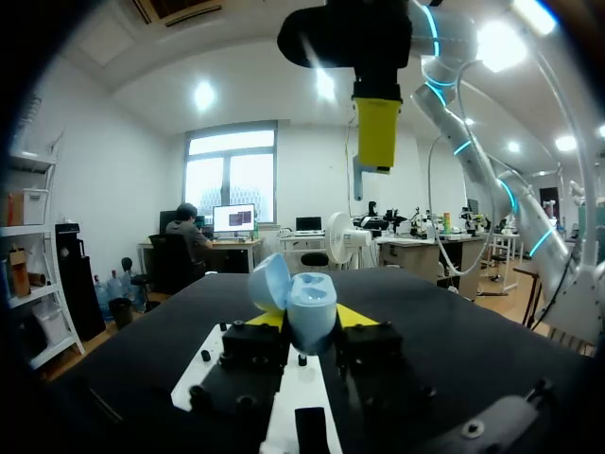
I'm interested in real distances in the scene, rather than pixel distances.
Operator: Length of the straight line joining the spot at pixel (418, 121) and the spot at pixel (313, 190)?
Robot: ~6.5 ft
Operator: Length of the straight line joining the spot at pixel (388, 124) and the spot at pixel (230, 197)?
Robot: ~10.0 ft
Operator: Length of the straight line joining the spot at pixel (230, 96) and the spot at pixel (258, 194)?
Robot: ~4.8 ft
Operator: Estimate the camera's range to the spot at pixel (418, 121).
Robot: ~7.8 ft
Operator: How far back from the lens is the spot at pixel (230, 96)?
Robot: ~6.1 ft
